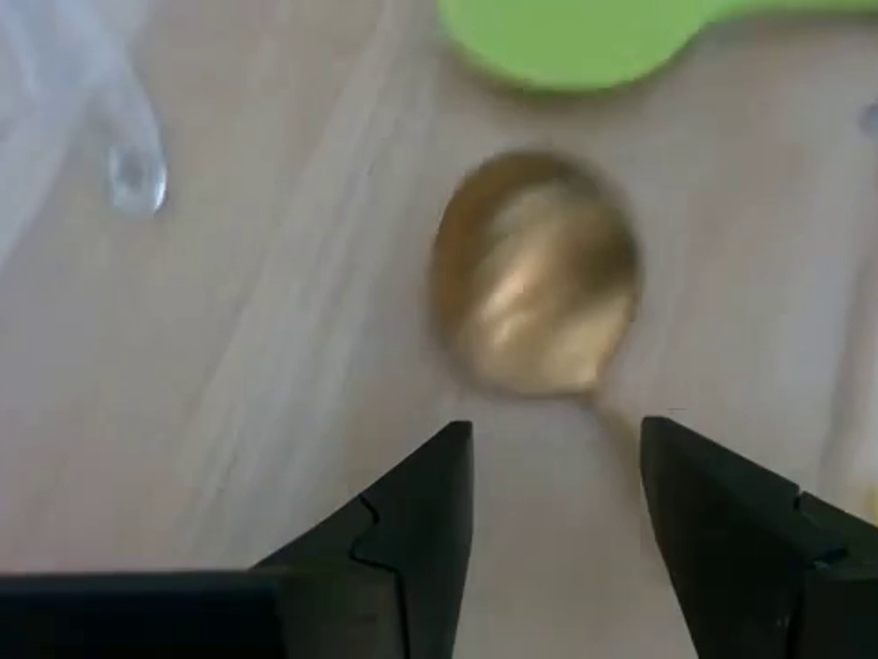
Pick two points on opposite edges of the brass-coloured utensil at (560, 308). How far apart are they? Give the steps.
Physical span: about 4.9 cm
Opposite edges: (433, 305), (636, 311)
Apparent span = sqrt((636 - 433)^2 + (311 - 305)^2) = 203 px
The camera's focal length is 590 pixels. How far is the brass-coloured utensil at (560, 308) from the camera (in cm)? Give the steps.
Depth = focal length * physical span / apparent span = 590 * 4.9 / 203 = 14.2 cm
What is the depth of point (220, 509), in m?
0.123
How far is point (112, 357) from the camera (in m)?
0.124
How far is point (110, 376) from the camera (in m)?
0.123
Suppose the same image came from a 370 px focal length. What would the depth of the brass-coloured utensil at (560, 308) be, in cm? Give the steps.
Depth = focal length * physical span / apparent span = 370 * 4.9 / 203 = 8.9 cm
